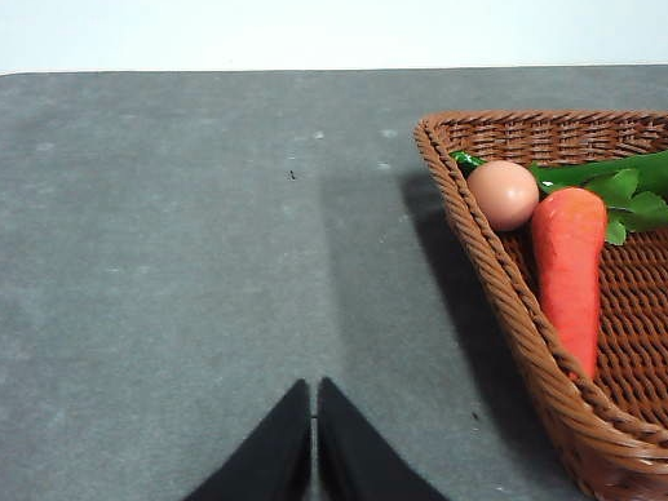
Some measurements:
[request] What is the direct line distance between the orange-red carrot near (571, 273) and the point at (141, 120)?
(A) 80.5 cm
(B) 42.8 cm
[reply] B
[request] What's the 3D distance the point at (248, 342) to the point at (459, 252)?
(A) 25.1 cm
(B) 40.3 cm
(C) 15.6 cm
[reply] C
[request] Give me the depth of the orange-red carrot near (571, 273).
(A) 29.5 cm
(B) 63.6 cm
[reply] A
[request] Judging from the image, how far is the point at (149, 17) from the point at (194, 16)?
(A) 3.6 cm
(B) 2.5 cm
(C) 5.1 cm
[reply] C
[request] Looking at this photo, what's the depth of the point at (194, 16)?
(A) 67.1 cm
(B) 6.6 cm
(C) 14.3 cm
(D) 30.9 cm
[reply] A
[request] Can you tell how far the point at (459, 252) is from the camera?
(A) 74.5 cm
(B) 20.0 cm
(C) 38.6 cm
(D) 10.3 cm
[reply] C
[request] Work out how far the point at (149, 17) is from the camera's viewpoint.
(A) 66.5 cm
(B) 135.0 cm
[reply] A
